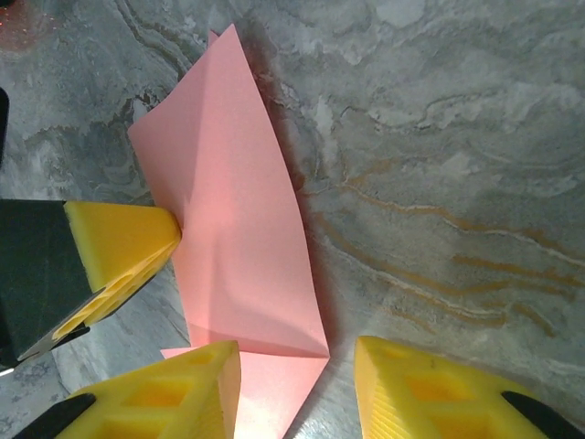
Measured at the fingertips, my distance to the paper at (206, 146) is 7.9 cm.
